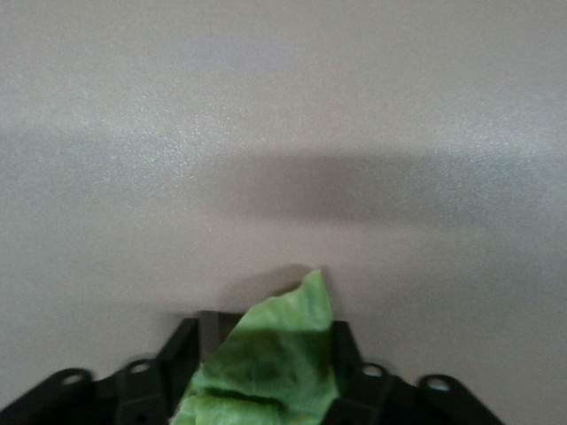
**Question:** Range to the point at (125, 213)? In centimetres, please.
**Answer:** ~14.9cm

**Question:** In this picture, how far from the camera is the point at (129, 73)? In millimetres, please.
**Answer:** ~141mm

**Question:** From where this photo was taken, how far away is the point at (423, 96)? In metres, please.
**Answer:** ~0.142m

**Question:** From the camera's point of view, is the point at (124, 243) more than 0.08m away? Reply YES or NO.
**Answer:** YES

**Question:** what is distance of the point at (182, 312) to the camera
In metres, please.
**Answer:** ~0.156m

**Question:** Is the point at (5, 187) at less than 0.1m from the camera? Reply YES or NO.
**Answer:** NO

